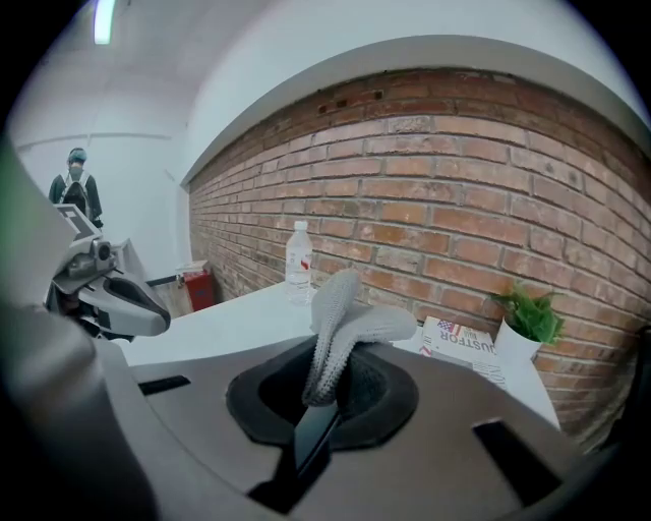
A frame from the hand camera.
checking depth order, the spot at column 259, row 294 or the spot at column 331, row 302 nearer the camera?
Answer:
the spot at column 331, row 302
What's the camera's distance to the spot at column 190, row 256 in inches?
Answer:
75.3 inches
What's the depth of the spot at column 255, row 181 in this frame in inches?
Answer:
25.8 inches
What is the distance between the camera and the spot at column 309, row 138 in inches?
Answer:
17.9 inches
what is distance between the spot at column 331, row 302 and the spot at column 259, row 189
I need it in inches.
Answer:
28.0 inches
